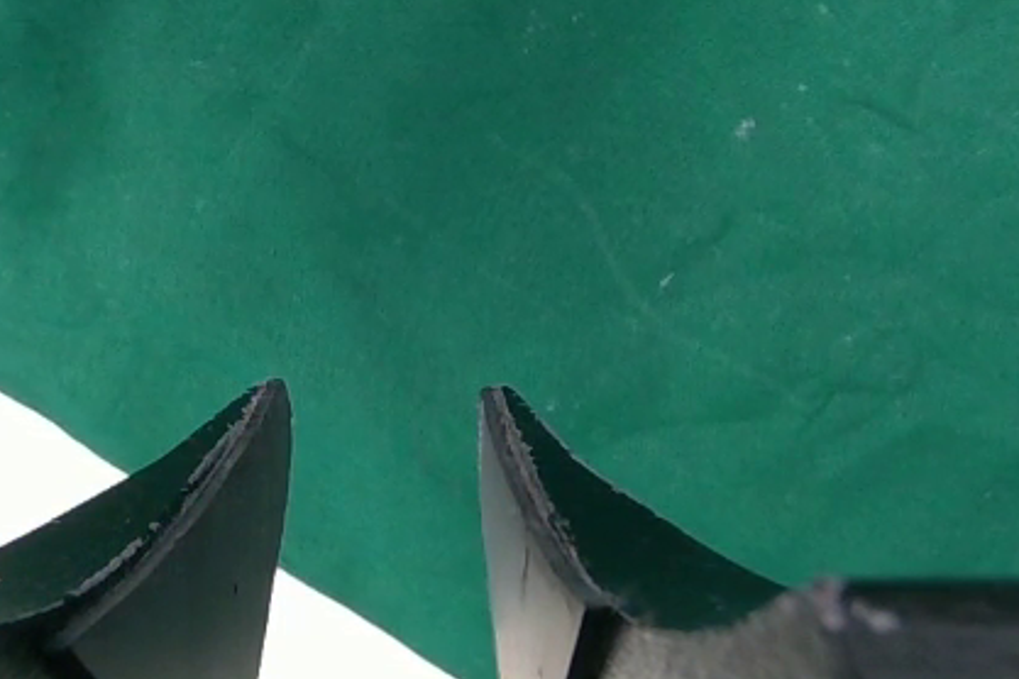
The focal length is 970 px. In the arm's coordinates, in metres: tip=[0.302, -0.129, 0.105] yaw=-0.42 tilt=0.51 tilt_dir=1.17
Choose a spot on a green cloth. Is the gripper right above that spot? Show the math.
Green cloth: pixel (609, 57)
Where the gripper would land: (408, 229)
Gap right in the picture ~ 0.045 m
Gap up in the picture ~ 0.041 m
Picture right, in the arm's axes = (cos(yaw), sin(yaw)) = (cos(-0.42), sin(-0.42)) = (0.913, -0.408)
Picture up, in the arm's axes = (-sin(yaw), cos(yaw)) = (0.408, 0.913)
Move = gap right * picture right + gap up * picture up = 0.045 * (0.913, -0.408) + 0.041 * (0.408, 0.913) = (0.058, 0.019) m
Goal = tip + move = (0.302, -0.129) + (0.058, 0.019) = (0.360, -0.110) m
Distance to move = sqrt(0.058**2 + 0.019**2) = 0.061 m
Lined up (within 0.02 m)? 0.061 >= 0.02, so no
